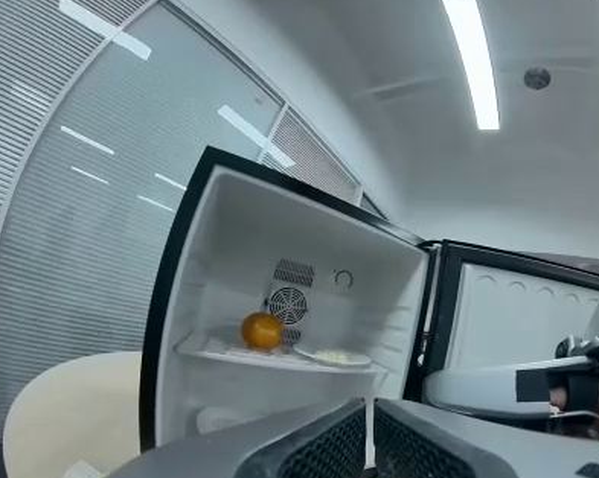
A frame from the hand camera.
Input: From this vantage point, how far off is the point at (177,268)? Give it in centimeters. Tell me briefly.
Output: The range from the camera to the point at (177,268) is 26.1 cm.
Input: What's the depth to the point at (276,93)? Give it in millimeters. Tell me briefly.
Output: The point at (276,93) appears at a camera distance of 1493 mm.
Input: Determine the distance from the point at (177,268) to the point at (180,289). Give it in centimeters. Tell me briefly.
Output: The estimated distance from the point at (180,289) to the point at (177,268) is 2.7 cm.
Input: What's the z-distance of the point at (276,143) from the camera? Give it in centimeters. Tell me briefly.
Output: The point at (276,143) has a depth from the camera of 154.1 cm.
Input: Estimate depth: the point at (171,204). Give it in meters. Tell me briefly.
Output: The point at (171,204) sits 1.144 m from the camera.
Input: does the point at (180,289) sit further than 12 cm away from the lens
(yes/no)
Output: yes
